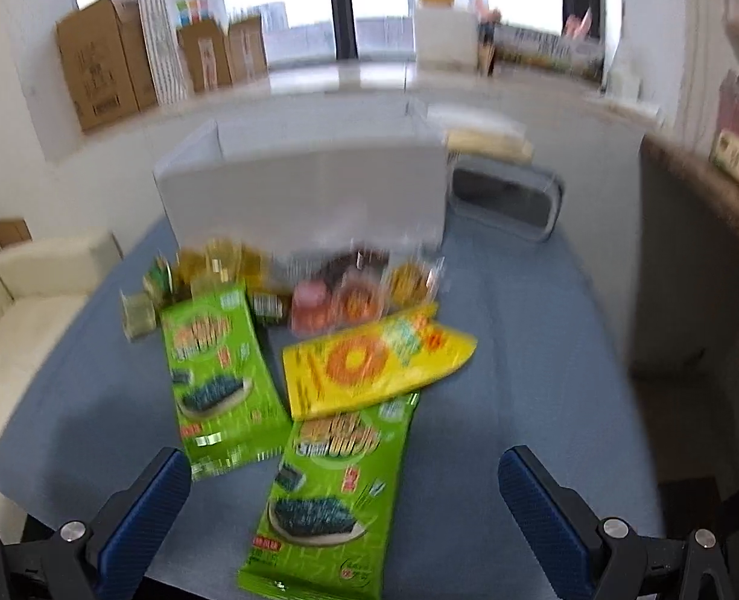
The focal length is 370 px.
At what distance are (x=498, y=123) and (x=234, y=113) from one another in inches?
18.46

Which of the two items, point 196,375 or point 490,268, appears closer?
point 196,375

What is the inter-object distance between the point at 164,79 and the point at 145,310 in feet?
2.760

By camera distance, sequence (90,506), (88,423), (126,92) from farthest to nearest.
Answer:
(126,92), (88,423), (90,506)

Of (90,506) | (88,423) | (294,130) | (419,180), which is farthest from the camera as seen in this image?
(294,130)

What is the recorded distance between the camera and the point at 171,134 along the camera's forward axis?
24.92 inches

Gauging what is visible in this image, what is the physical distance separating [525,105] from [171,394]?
0.667 meters

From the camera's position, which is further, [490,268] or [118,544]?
[490,268]

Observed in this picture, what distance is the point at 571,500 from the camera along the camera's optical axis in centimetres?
7.4

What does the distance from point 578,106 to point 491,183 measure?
0.354 m

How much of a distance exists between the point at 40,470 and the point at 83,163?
31.41 inches

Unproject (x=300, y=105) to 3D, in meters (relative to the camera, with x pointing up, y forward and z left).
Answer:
(0.354, 0.595, 0.115)

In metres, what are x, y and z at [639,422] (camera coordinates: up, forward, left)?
(-0.086, 0.220, -0.212)

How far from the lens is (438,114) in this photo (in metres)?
0.435

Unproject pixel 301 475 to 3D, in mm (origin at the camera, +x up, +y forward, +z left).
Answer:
(-101, 195, 38)

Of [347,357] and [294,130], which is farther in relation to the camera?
[294,130]

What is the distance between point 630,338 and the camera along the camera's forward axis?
2.781 feet

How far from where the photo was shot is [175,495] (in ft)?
0.283

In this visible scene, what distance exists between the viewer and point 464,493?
196 mm

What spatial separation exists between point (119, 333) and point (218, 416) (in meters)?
0.185

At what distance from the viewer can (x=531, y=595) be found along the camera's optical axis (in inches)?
5.62

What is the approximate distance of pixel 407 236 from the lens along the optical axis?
37.9 centimetres

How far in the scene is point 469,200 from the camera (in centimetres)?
43.7
